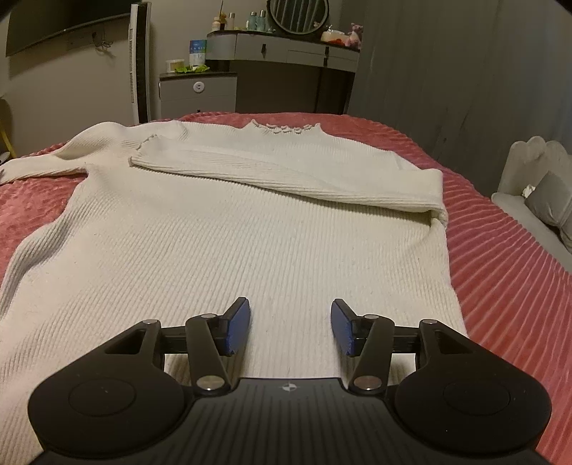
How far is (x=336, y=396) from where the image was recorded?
52 mm

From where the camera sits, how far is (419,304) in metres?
0.17

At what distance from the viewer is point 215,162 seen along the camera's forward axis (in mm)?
278

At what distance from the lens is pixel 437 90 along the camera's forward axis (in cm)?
94.2

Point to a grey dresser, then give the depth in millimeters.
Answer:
(277,52), 1122 millimeters

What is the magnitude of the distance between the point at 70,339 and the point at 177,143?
271 mm

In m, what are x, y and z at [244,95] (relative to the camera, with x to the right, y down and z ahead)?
(-0.281, -0.937, 1.506)

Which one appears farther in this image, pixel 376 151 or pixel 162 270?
pixel 376 151

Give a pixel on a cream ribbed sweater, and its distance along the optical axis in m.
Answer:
(222, 229), 0.212 m

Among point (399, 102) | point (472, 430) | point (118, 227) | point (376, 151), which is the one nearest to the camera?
point (472, 430)

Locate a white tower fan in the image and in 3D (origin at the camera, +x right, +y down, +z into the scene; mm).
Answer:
(139, 60), at (-763, -931, 973)

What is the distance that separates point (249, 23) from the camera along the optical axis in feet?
3.80

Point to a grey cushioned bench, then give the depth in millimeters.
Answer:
(511, 206), 569 millimeters

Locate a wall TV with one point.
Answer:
[60, 28]

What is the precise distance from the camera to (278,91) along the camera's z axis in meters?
1.59

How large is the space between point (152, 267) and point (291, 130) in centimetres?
33.1

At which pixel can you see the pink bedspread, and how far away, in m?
[515, 286], 0.203 m

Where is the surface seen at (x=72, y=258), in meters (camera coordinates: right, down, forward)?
(-0.174, 0.013, 0.163)

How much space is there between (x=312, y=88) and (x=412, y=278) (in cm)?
185.5

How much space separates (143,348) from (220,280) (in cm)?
10.5

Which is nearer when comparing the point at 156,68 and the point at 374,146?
the point at 374,146

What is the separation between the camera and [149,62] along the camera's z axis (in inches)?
44.36

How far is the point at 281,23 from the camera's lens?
1.26 metres
